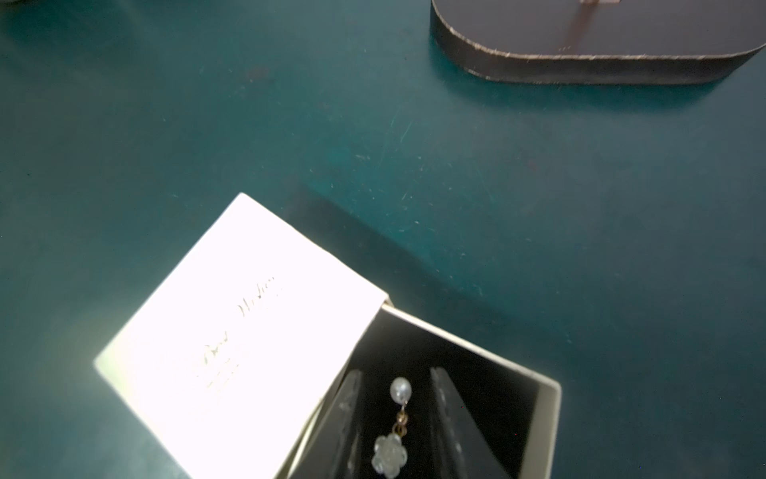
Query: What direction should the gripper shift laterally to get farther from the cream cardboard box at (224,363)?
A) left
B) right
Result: B)
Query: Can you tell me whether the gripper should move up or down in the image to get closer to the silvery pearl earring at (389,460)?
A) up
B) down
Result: B)
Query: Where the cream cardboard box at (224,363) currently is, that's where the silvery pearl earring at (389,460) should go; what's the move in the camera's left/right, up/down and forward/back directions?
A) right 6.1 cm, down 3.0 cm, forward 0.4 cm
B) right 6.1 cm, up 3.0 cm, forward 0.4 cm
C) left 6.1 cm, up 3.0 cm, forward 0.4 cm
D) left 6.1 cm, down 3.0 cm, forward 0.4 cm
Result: C)
